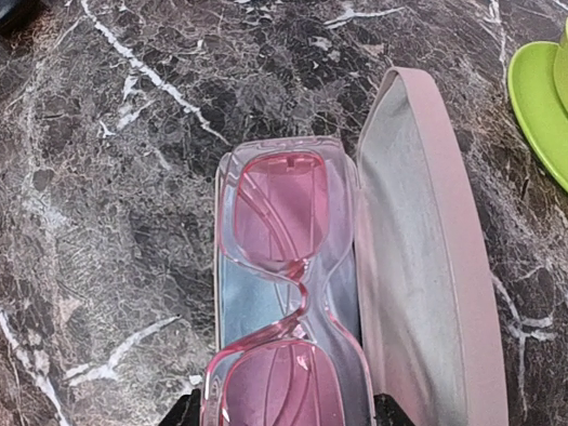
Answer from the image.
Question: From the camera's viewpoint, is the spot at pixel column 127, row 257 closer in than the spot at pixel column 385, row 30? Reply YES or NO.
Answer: YES.

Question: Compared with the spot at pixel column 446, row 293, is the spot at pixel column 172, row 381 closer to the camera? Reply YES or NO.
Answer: NO.

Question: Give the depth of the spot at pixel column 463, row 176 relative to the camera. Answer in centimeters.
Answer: Somewhere near 10.3 cm.

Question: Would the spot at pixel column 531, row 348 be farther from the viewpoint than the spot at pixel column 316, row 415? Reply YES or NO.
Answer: YES.

